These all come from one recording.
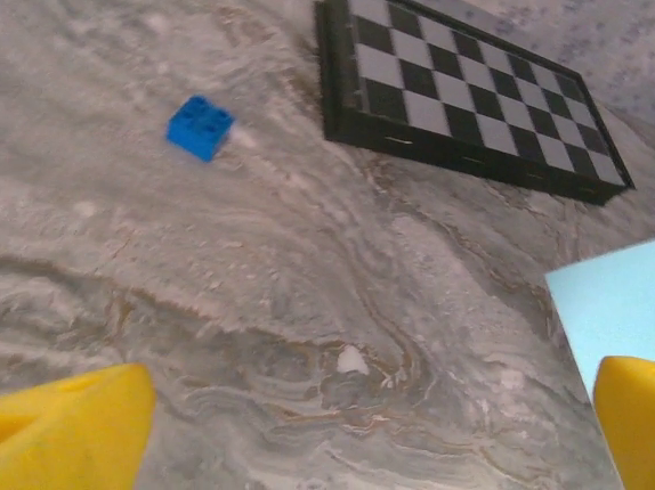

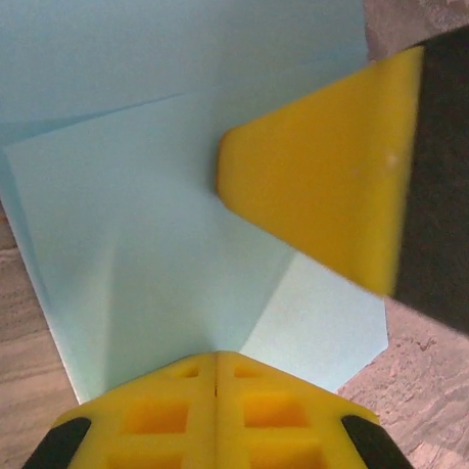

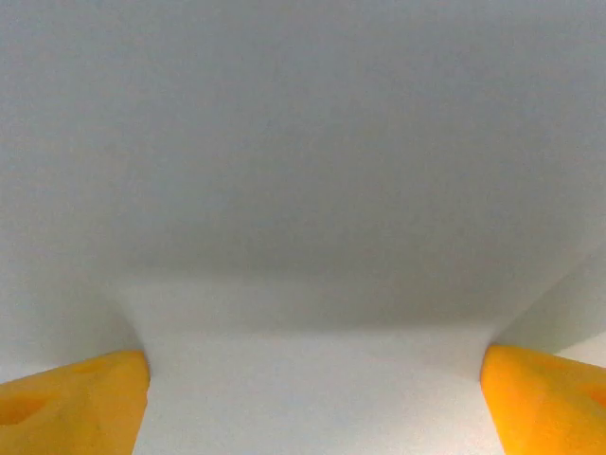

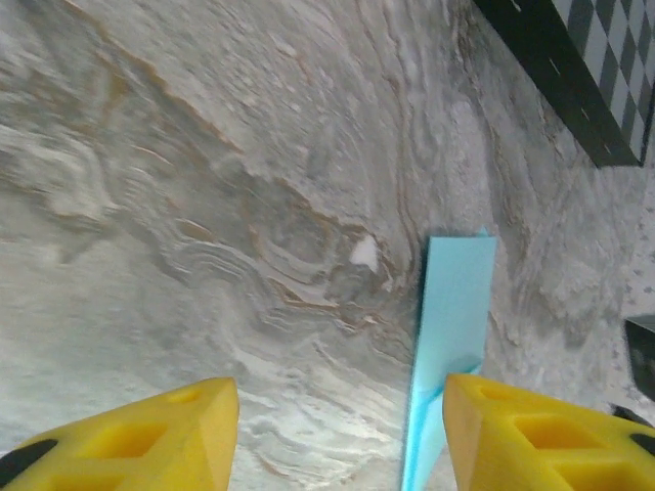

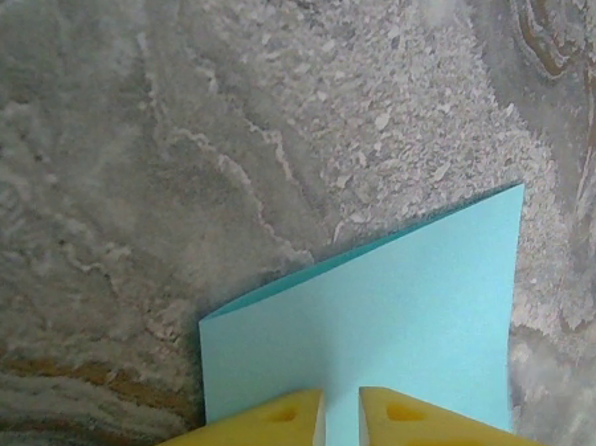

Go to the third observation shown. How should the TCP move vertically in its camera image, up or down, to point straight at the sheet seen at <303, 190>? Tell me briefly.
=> Up.
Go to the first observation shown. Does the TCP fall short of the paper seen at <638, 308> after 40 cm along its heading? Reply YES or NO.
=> NO
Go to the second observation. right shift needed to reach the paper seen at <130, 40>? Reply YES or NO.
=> NO
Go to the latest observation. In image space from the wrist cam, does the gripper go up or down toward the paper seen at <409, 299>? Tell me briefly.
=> It has to go up to point at the paper seen at <409, 299>.
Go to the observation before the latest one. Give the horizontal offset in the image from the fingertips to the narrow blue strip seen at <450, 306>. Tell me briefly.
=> That's 7.8 cm right.
